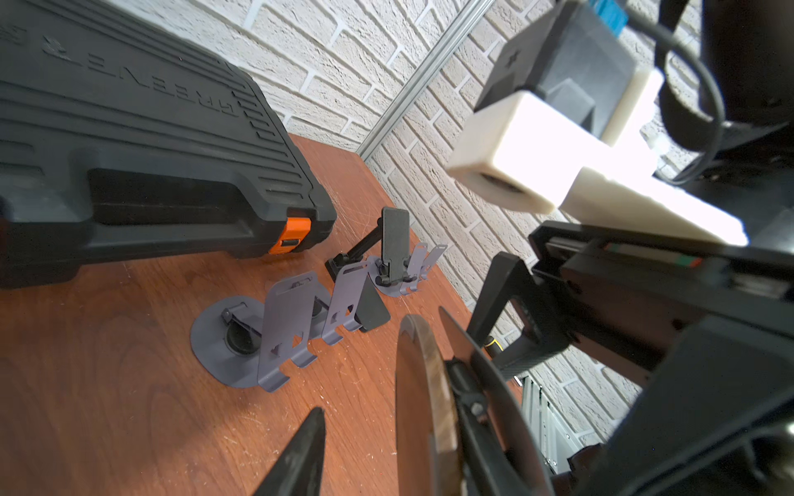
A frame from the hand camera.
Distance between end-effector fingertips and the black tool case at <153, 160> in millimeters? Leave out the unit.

256

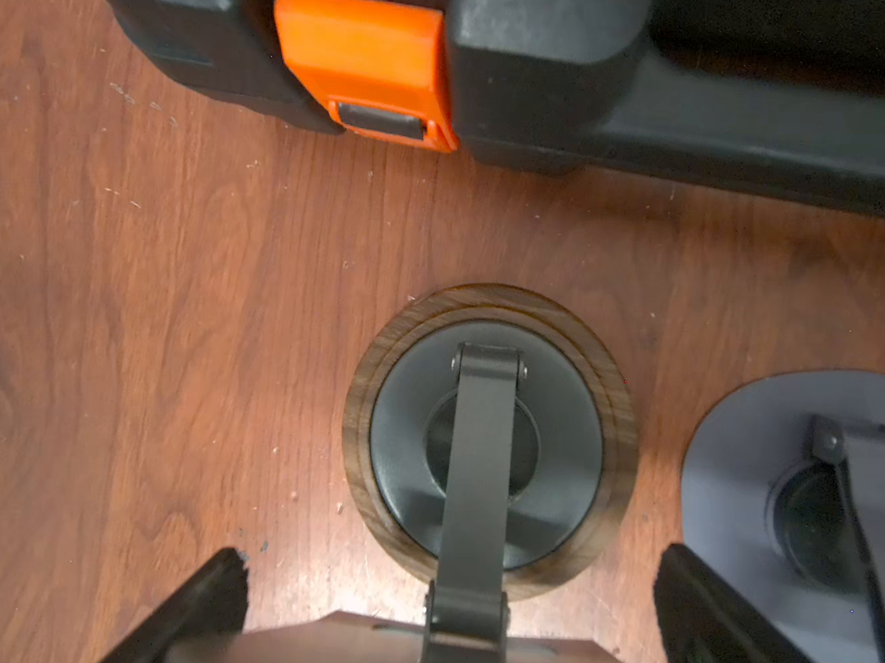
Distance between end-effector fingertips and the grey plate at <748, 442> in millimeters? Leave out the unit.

102

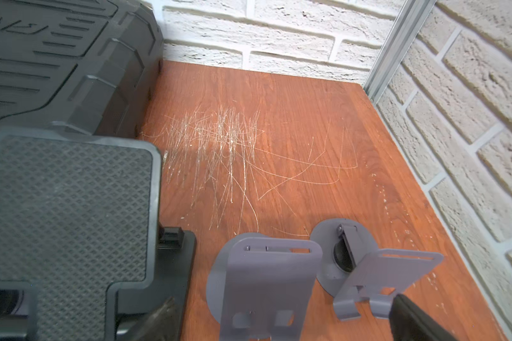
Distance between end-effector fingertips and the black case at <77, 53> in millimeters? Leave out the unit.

277

